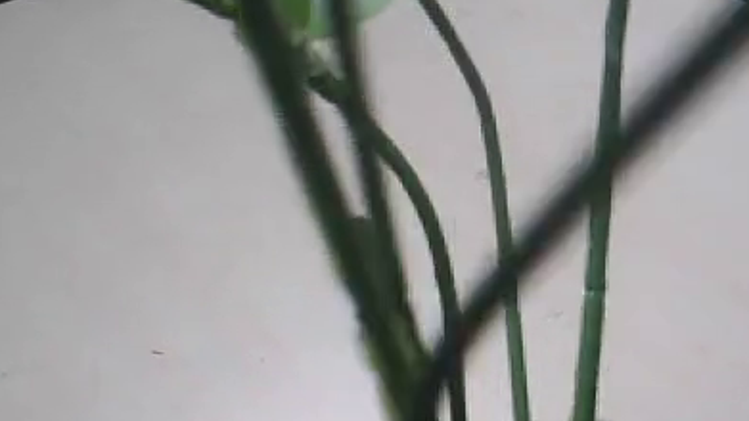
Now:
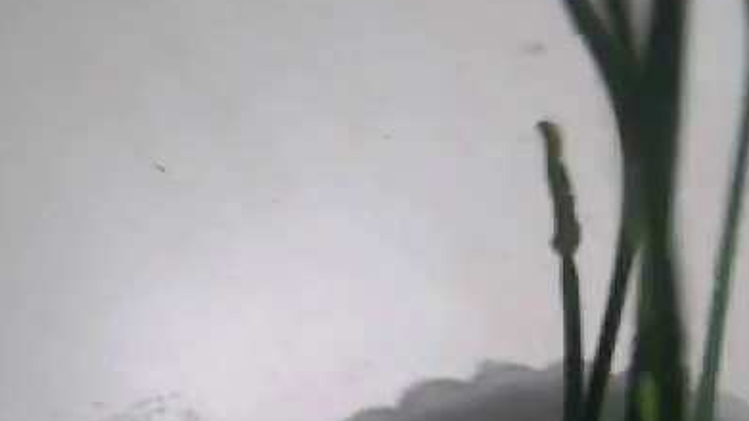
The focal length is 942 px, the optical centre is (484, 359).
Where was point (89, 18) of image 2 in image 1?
[86, 239]
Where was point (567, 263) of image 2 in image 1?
moved
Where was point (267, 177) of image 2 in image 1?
[255, 342]
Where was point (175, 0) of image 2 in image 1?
[161, 208]
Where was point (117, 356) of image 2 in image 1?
out of view
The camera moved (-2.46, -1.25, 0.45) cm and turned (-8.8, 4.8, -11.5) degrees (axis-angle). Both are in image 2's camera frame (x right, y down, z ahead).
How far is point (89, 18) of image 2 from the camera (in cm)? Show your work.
Same point in image 1: (86, 239)
Lens distortion: small
Without the rotation = (86, 239) rotated by (8.8, -4.8, 11.5) degrees = (22, -12)
Parallax in x = 22 − 89 = -67 px
Pixels from centre = 22 − 484 = -462 px
Depth = (focal length × move right − pixels from centre × move ahead) ÷ parallax = (942 × (-2.46) − (-462) × 0.45) ÷ (-67) = (-2317.32 − (-207.9)) ÷ (-67) = -2109.42 ÷ (-67) = 31.5 cm
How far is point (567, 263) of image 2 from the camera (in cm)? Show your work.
Same point in image 1: it moved, so can't triangulate
Estimated depth ≈ 26.6 cm
